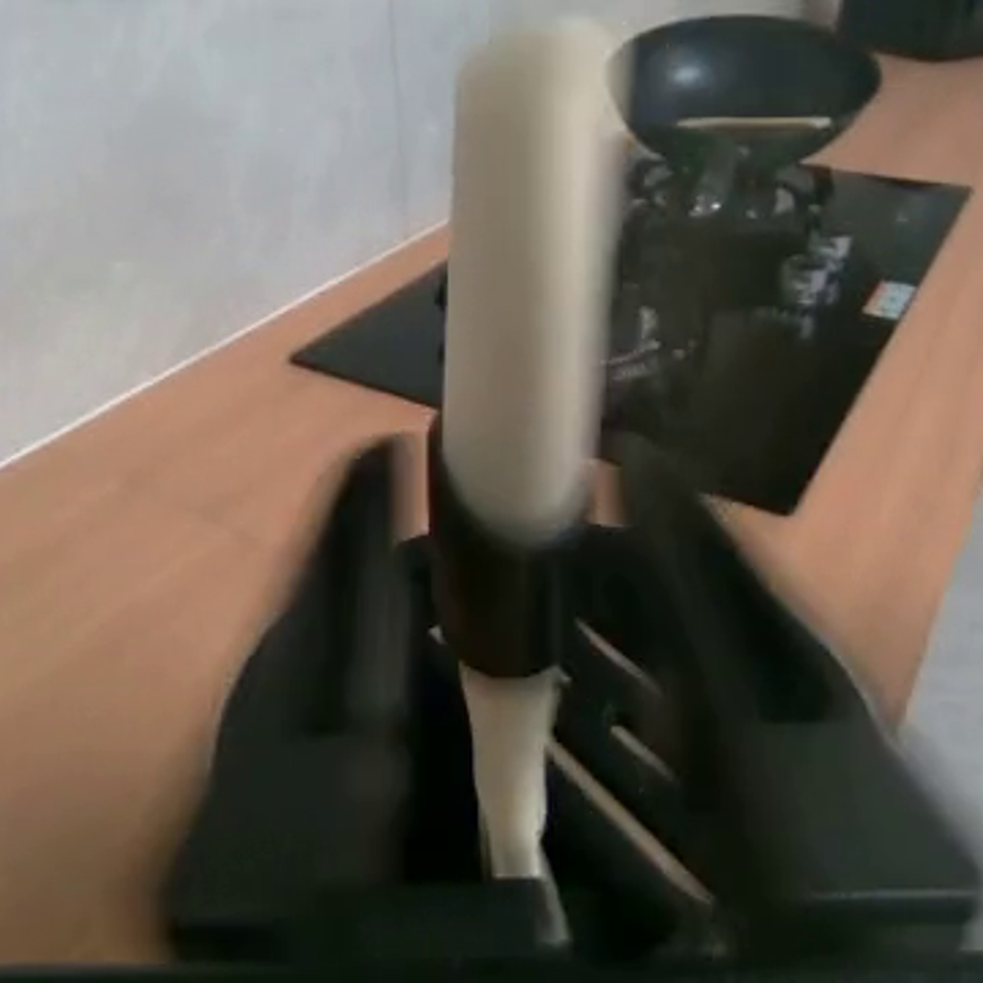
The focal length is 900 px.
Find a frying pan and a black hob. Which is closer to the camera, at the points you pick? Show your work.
Frying pan: pixel (754, 86), depth ≈ 98.2 cm
Black hob: pixel (771, 271), depth ≈ 76.3 cm
Compare the depths: 76.3 < 98.2
Answer: black hob
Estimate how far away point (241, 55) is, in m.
0.698
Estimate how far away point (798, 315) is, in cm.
71.7
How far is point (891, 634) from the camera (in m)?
0.452
